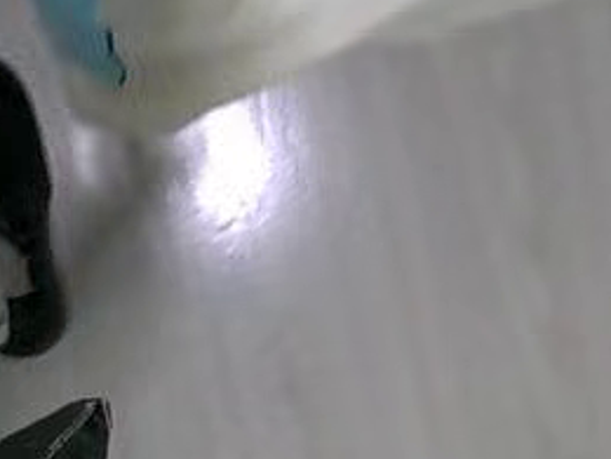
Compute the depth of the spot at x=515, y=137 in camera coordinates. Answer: about 654 millimeters
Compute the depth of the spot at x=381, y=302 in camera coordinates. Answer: about 654 millimeters
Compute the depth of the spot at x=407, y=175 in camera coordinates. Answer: about 644 millimeters
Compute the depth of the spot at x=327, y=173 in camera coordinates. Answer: about 635 millimeters
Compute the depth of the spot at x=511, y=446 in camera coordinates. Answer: about 684 millimeters
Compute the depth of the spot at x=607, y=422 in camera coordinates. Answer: about 694 millimeters
